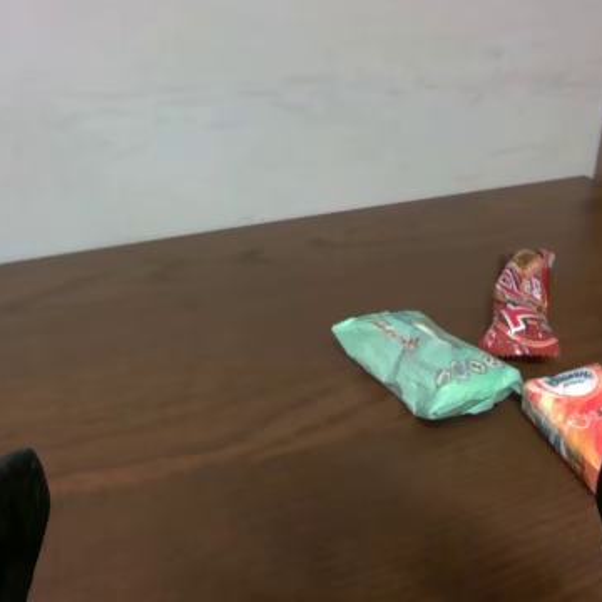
Taken left-right from the claw, the green packet seen at column 445, row 377 is located 8 cm right.
Taken left-right from the claw, the red candy bar seen at column 520, row 336 is located 14 cm right.
Along the tool axis, the red candy bar seen at column 520, row 336 sits beyond the tool tip by 26 cm.
